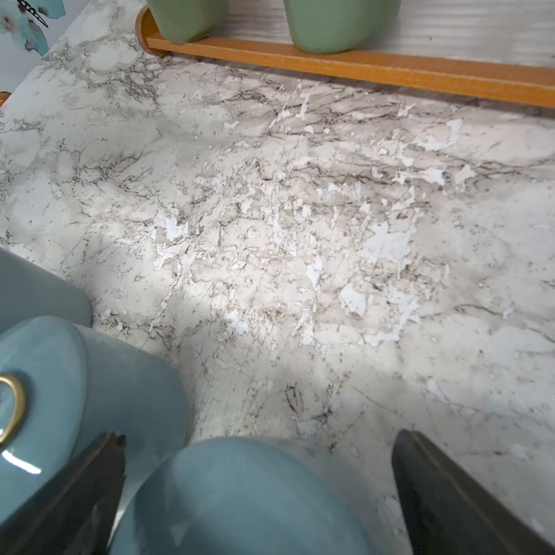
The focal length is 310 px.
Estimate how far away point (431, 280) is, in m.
0.155
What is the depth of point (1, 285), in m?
0.175
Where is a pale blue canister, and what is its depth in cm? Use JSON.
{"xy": [59, 384], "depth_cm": 10.9}
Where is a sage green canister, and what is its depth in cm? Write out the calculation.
Position in the image: (330, 26)
Edge pixels: (289, 26), (386, 26)
Span in the image = 386 - 289 = 97 px
True span: about 6.5 cm
Depth = focal length * true span / span in the image = 310 * 6.5 / 97 = 20.8 cm
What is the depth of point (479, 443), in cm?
12.4
